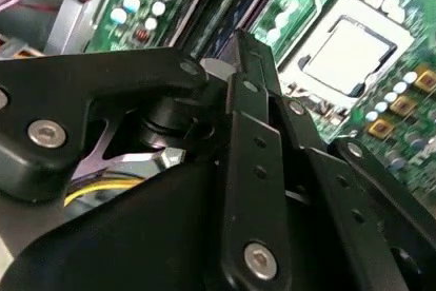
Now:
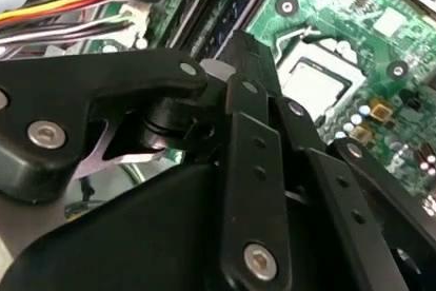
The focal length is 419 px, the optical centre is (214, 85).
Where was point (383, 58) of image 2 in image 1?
[434, 19]
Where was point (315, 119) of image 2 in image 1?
[352, 88]
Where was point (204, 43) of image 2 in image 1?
out of view
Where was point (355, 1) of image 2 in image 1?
out of view
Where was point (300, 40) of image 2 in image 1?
out of view
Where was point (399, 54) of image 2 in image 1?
out of view
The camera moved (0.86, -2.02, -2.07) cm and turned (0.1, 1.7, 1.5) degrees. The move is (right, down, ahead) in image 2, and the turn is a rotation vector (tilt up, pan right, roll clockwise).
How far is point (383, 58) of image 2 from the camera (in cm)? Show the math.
In image 1: (434, 19)
Lens distortion: small
With the camera's turn undone = (434, 19) rotated by (-0.1, -1.7, -1.5) degrees = (417, 15)
Parallax in y = 15 - 58 = -43 px
Pixels from centre = 15 - 85 = -70 px
Depth = (focal length * move down - pixels from centre * move ahead) / parallax = (419 * (-2.02) - (-70) * (-2.07)) / (-43) = (-846.38 - 144.9) / (-43) = -991.28 / (-43) = 23.1 cm
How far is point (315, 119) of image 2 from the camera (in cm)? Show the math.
In image 1: (352, 88)
Lens distortion: small
With the camera's turn undone = (352, 88) rotated by (-0.1, -1.7, -1.5) degrees = (338, 85)
Parallax in y = 85 - 119 = -34 px
Pixels from centre = 85 - 85 = 0 px
Depth = (focal length * move down - pixels from centre * move ahead) / parallax = (419 * (-2.02) - 0 * (-2.07)) / (-34) = (-846.38 - 0) / (-34) = -846.38 / (-34) = 24.9 cm
